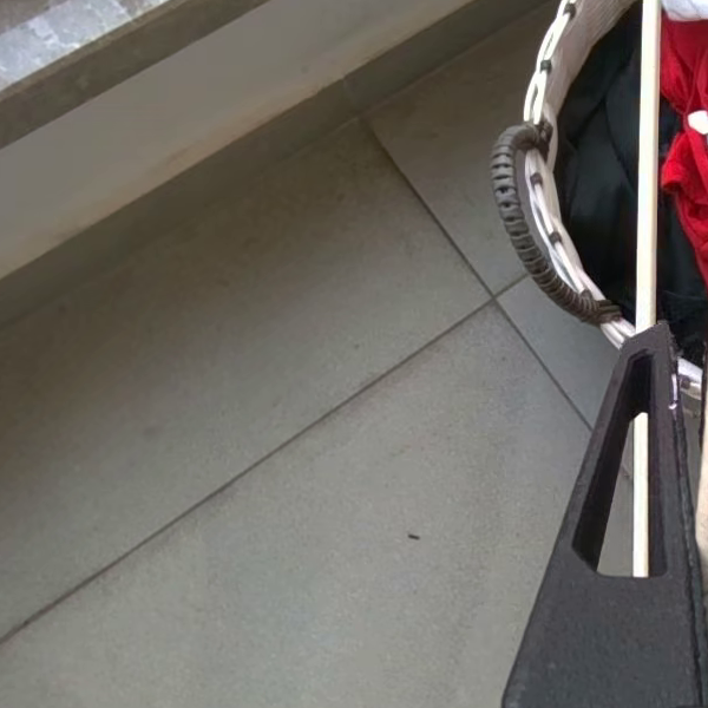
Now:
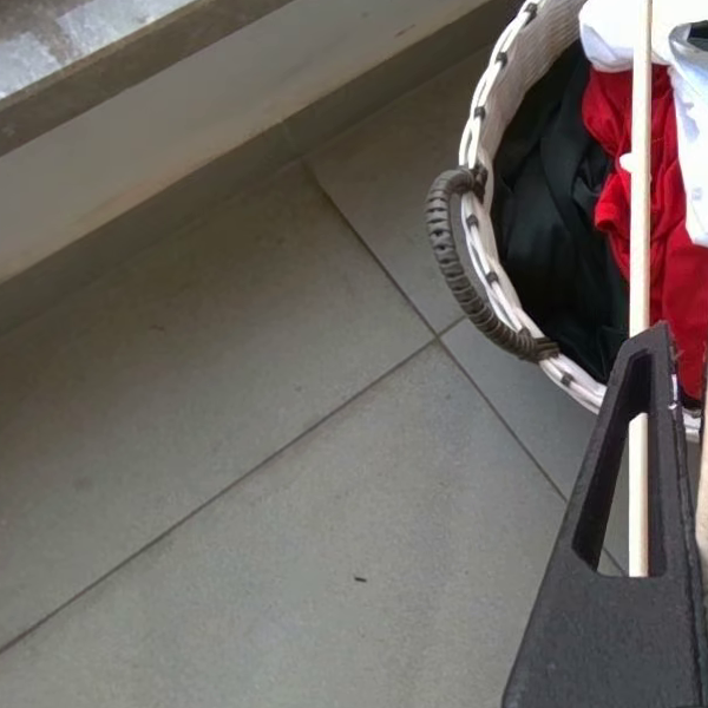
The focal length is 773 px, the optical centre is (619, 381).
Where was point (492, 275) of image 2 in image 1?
[555, 235]
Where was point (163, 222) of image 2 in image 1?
[228, 177]
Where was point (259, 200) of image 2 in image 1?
[320, 156]
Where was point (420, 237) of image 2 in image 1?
[480, 196]
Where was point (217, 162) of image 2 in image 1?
[281, 117]
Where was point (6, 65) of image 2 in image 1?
[80, 16]
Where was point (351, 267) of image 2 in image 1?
[409, 225]
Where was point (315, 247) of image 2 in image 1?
[375, 205]
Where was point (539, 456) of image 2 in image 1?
[593, 420]
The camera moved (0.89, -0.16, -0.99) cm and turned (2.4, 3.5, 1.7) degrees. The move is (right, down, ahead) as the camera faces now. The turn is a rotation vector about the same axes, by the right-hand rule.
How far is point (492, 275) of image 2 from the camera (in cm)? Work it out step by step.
In image 1: (555, 235)
Lens distortion: small
With the camera's turn undone = (555, 235) rotated by (-2.4, -3.5, -1.7) degrees = (504, 270)
Disparity in x = 504 - 492 = 12 px
Pixels from centre = 504 - 619 = -115 px
Depth = (focal length * move right - pixels from centre * move ahead) / disparity = (773 * 0.89 - (-115) * (-0.99)) / 12 = (687.97 - 113.85) / 12 = 574.12 / 12 = 47.8 cm
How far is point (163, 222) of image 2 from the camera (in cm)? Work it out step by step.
In image 1: (228, 177)
Lens distortion: small
With the camera's turn undone = (228, 177) rotated by (-2.4, -3.5, -1.7) degrees = (165, 218)
Disparity in y = 218 - 222 = -4 px, too small to triangulate
Depth by eye: about 71.8 cm
